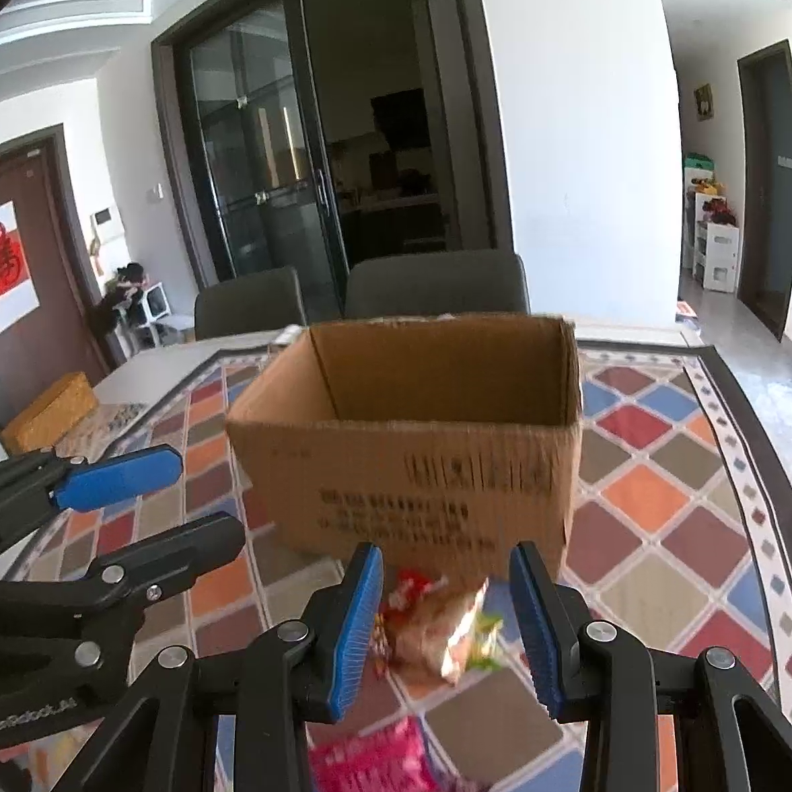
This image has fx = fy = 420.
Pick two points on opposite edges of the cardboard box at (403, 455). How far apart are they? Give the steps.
Actual span ~ 19.9 cm
Edge pixels: (403, 319), (403, 566)
Span in pixels = 566 - 319 = 247 px
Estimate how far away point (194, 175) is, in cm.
143.1
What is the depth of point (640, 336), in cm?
60.5
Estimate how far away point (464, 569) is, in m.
0.294
